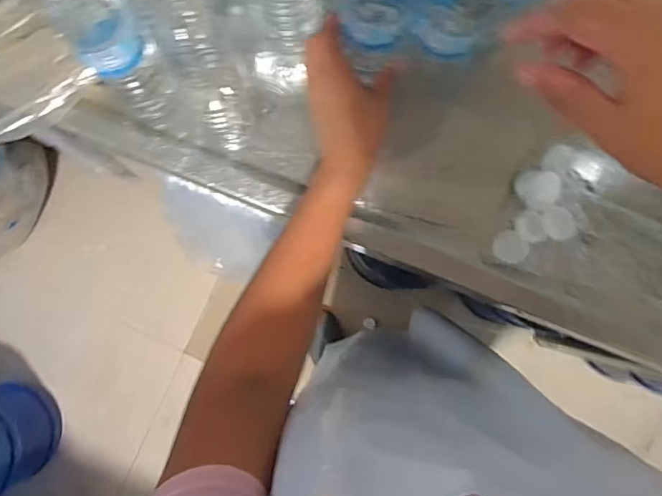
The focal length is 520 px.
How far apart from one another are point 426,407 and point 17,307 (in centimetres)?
160.1

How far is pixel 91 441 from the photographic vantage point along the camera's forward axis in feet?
5.498

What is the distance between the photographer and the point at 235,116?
545mm

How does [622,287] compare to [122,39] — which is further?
[622,287]

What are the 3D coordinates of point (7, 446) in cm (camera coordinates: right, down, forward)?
(-74.4, 45.6, 111.9)

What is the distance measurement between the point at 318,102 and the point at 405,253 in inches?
7.07

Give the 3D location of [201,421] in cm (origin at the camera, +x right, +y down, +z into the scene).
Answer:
(-9.8, 13.0, 37.7)

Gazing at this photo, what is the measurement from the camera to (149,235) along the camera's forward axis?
5.499 ft

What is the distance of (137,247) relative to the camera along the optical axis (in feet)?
5.519

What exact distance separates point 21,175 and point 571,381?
145.4cm

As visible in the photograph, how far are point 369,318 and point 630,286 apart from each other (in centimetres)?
89.0

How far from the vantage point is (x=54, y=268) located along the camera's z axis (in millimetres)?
1604

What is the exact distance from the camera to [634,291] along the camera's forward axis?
1.762ft

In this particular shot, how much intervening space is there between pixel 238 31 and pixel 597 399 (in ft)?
4.267

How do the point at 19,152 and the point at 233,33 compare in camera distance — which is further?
the point at 19,152

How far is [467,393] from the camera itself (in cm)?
43.0

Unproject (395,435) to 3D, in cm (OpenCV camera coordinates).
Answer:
(3.8, 11.5, 31.8)

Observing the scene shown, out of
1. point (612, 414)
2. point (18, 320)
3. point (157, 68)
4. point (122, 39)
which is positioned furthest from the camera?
point (18, 320)

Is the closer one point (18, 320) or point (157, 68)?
point (157, 68)

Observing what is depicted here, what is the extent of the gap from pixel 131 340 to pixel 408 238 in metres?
1.459

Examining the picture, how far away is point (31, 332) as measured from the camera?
1608mm

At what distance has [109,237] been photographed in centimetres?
164.0

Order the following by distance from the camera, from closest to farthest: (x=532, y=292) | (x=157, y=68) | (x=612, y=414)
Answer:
(x=157, y=68), (x=532, y=292), (x=612, y=414)
